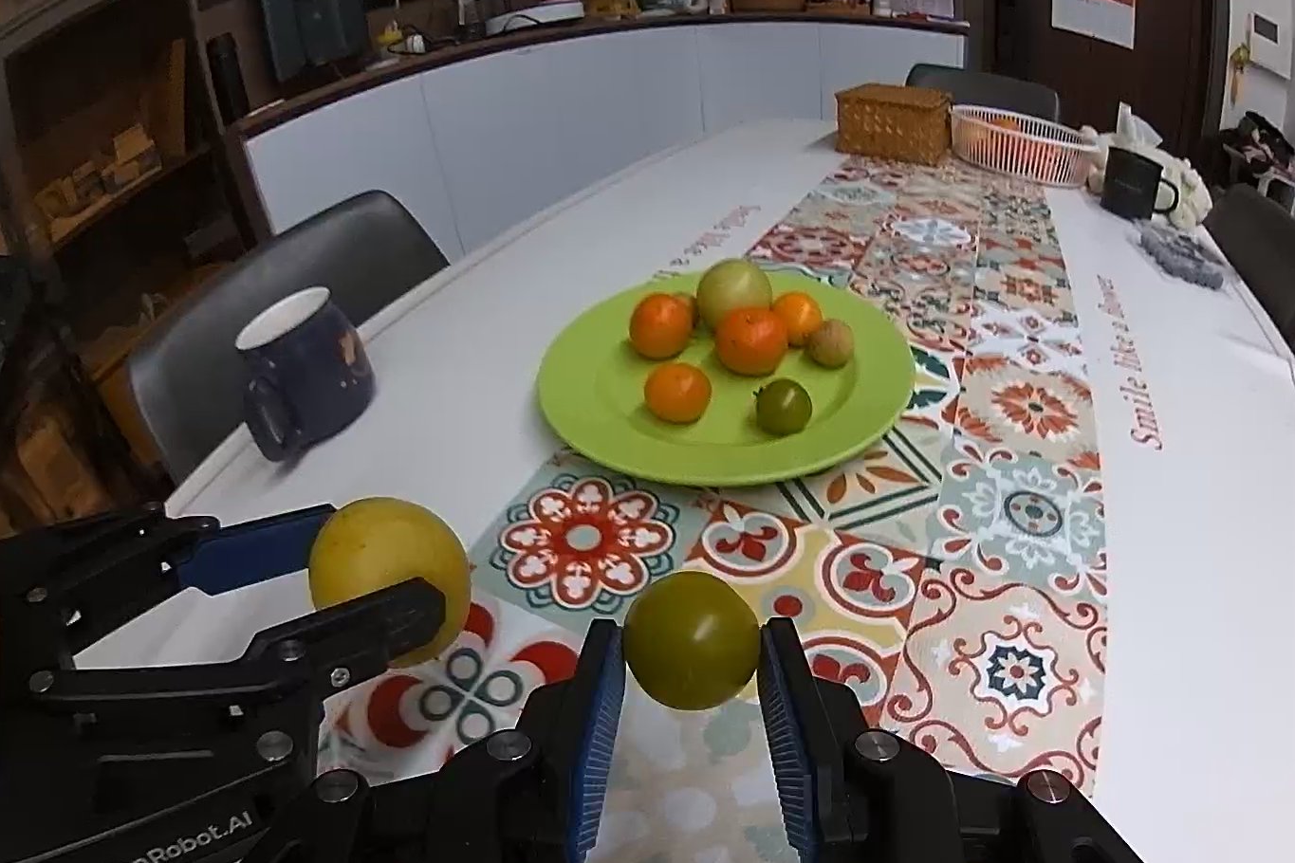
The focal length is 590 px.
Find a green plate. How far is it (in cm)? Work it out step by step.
Position in the image: (595, 376)
Opposite edges: (537, 384), (913, 376)
Size in pixels = √((913 - 537)² + (384 - 376)²) = 376 px
True size ≈ 21.5 cm
Distance = focal length · true size / size in pixels = 590 · 21.5 / 376 = 33.7 cm
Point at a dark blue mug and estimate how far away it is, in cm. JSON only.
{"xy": [305, 354], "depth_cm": 31.1}
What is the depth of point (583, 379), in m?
0.345
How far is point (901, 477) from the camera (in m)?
0.282
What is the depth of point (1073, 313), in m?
0.398
